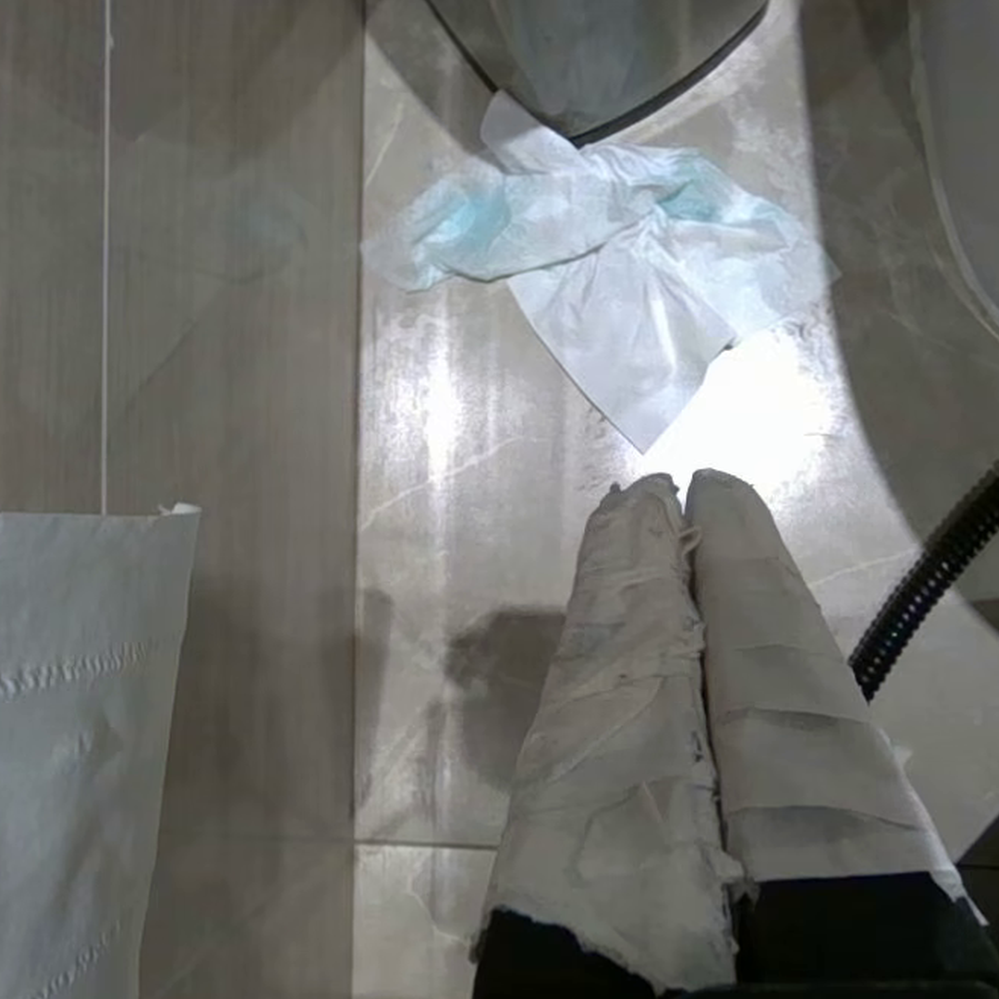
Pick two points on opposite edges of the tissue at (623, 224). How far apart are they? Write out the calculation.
Real size ≈ 14.0 cm
Endpoints: (544, 342), (675, 149)
Size in the image = sqrt((675 - 544)^2 + (342 - 149)^2) = 233 px
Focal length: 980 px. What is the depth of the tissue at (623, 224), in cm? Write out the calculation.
Depth = focal length * real size / size in the image = 980 * 14.0 / 233 = 58.9 cm
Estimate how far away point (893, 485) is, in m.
0.595
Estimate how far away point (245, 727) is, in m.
0.455
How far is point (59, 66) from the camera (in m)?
0.299
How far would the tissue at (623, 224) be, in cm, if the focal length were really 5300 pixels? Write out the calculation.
Depth = focal length * real size / size in the image = 5300 * 14.0 / 233 = 318.5 cm
